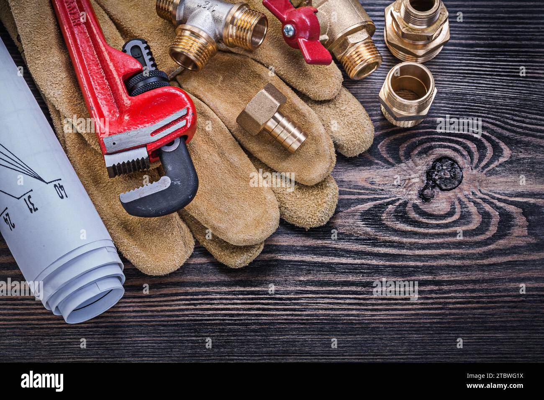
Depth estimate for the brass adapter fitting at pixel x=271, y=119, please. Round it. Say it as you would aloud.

forty centimetres

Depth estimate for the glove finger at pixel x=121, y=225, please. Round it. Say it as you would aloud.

forty-one centimetres

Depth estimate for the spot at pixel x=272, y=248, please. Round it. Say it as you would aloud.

forty-two centimetres

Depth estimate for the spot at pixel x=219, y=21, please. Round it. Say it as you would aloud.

forty centimetres

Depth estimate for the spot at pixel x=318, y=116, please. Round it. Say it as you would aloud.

forty-two centimetres

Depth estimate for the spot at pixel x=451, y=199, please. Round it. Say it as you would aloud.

forty-three centimetres

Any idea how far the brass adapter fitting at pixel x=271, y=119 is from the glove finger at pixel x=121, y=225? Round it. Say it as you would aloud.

ten centimetres

